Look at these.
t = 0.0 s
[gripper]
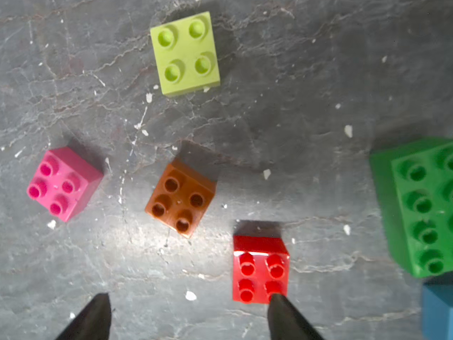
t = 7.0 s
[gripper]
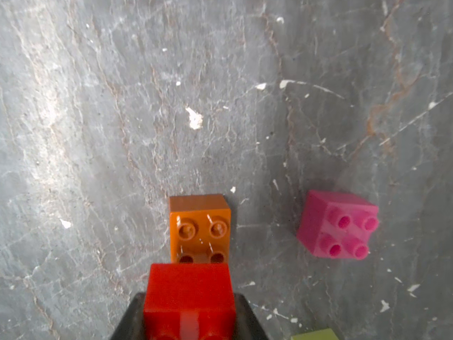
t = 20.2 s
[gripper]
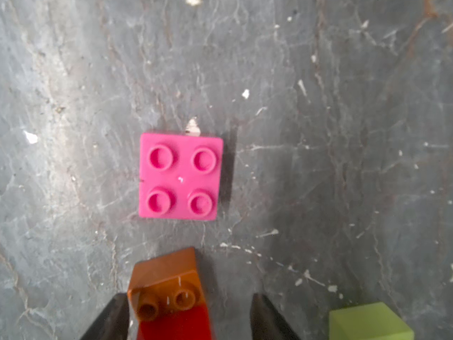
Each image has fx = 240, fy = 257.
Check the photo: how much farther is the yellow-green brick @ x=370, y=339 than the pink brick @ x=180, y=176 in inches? 1.5 inches
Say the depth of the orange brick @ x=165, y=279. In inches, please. 3.9 inches
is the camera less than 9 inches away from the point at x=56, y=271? Yep
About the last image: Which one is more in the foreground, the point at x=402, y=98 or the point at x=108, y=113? The point at x=108, y=113
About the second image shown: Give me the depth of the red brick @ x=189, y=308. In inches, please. 3.1 inches
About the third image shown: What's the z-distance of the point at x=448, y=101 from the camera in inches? 5.1 inches
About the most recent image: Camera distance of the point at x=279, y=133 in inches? 4.6 inches
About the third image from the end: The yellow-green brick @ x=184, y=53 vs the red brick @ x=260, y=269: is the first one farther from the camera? Nope
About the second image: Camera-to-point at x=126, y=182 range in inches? 4.9 inches
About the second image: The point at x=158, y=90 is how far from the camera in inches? 4.6 inches
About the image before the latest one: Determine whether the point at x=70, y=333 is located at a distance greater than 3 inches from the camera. Yep
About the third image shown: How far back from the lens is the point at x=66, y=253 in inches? 4.3 inches
